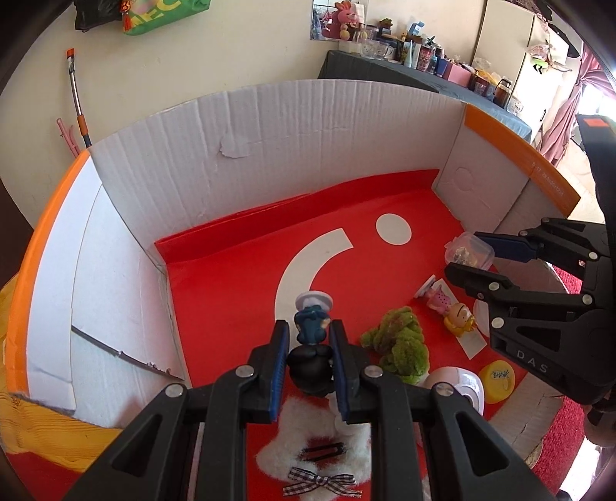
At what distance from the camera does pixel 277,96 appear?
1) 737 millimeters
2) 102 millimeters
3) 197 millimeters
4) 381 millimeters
2
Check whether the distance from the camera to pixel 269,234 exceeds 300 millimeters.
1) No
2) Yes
1
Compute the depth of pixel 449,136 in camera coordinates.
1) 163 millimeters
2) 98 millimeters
1
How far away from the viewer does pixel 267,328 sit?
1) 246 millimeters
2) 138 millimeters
2
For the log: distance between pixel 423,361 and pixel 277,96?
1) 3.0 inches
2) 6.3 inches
2
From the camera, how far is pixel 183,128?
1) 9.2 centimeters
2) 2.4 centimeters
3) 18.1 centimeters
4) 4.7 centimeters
1
